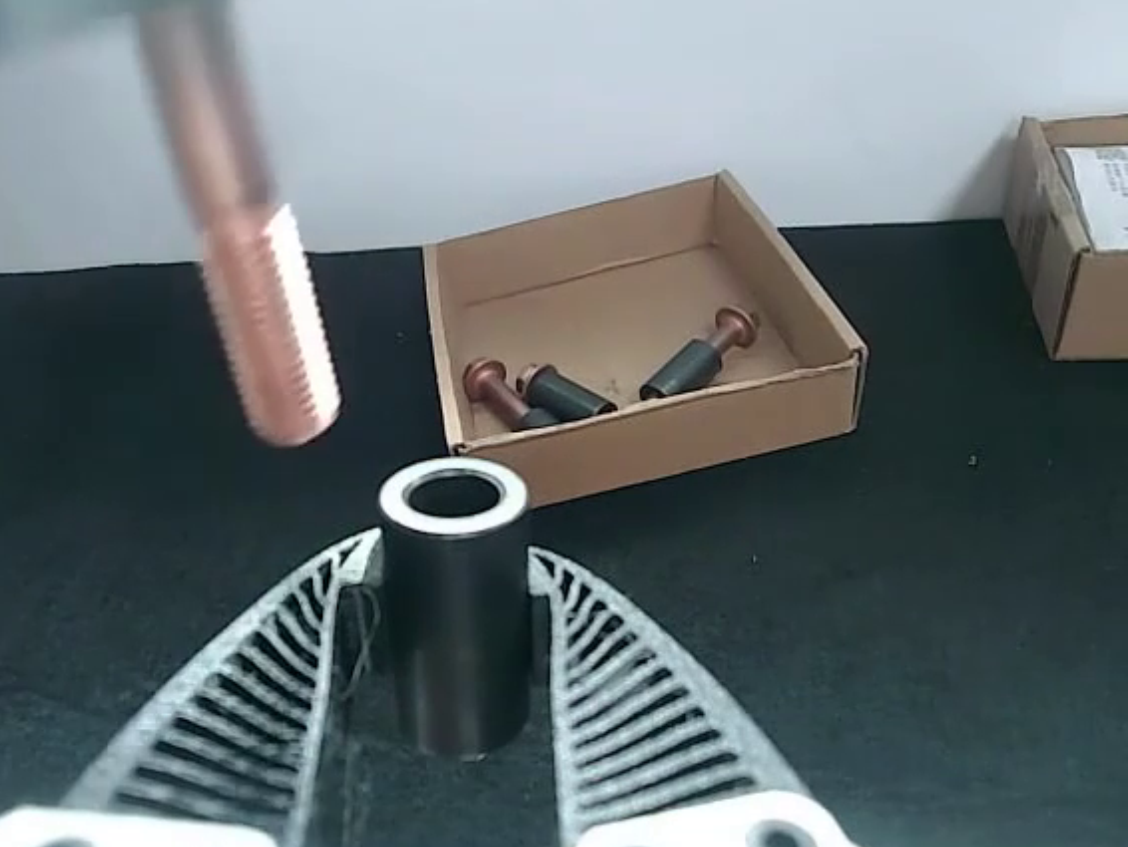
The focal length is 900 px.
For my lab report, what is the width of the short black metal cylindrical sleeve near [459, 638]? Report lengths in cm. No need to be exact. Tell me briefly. 2 cm
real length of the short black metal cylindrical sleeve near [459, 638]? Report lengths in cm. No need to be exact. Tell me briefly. Probably 4 cm.
